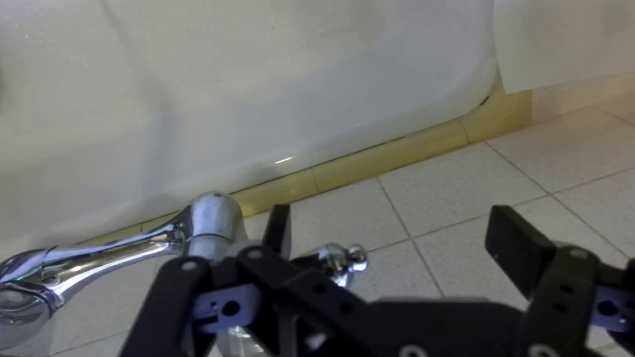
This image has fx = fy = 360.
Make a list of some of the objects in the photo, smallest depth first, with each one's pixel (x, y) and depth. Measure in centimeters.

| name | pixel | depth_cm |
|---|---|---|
| chrome faucet | [34, 284] | 18.6 |
| white paper sheet | [539, 43] | 29.3 |
| white sink | [114, 114] | 45.3 |

